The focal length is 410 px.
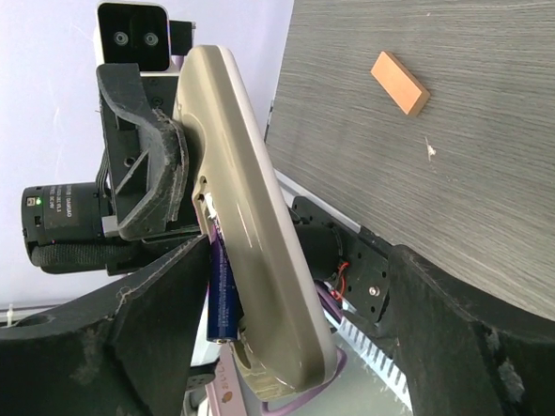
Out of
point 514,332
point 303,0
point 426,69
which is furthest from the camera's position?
point 303,0

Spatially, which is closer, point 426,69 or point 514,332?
point 514,332

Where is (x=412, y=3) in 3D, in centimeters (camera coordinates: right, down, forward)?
(13.1, -19.8, 38.2)

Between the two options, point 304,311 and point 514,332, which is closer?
point 514,332

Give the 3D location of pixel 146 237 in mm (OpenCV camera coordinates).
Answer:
(-67, 15, 215)

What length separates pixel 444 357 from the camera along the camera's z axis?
0.090m

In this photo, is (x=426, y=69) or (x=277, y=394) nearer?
(x=277, y=394)

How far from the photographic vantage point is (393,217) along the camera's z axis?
15.62 inches

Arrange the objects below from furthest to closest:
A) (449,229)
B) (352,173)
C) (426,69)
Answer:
(352,173) > (426,69) > (449,229)

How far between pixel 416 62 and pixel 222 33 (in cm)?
34.6

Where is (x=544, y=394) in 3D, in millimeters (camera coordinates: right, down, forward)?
(37, 26, 54)

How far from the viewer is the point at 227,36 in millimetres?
621

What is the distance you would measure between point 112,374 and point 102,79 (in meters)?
0.187

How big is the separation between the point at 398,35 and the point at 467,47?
88 millimetres

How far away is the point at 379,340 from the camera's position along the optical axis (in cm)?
40.3

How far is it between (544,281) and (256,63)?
1.732 ft

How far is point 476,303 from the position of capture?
8.6 centimetres

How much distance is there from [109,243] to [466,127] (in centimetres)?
29.8

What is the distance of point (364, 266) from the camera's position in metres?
0.420

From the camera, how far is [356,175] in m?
0.449

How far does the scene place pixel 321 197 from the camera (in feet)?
1.670

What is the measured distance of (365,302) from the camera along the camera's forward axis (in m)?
0.416

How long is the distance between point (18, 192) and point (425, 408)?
24.99 inches
